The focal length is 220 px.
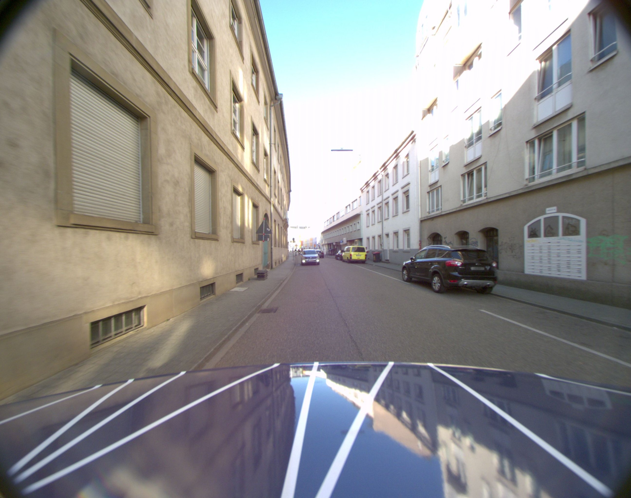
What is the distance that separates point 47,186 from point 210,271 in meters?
4.32

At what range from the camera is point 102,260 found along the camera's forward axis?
330 cm

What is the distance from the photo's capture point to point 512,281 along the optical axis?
833 centimetres

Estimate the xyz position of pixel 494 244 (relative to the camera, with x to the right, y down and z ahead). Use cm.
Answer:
(778, -32, 967)

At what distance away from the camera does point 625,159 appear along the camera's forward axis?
527 centimetres

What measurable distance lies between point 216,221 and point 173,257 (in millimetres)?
2493

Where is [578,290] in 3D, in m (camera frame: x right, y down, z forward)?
(7.38, 1.10, 6.24)

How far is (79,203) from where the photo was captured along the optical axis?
3147 mm

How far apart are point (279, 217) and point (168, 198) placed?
57.3ft

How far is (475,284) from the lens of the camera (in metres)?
6.73

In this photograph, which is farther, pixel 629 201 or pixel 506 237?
pixel 506 237

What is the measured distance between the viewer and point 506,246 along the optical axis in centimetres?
861

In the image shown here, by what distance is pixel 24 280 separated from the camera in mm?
2421

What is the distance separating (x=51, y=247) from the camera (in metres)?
2.66

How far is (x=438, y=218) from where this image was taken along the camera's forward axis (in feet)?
43.6

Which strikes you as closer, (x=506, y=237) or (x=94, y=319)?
(x=94, y=319)

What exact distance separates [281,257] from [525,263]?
19.3 metres

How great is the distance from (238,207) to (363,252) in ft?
53.1

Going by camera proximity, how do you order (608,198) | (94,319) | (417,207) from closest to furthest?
(94,319) → (608,198) → (417,207)

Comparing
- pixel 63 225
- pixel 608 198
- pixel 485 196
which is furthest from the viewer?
pixel 485 196

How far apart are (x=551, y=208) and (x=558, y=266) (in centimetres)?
183

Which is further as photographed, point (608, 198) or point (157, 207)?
point (608, 198)

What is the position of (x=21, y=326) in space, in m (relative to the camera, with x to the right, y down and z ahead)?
(-3.19, 0.81, 2.40)
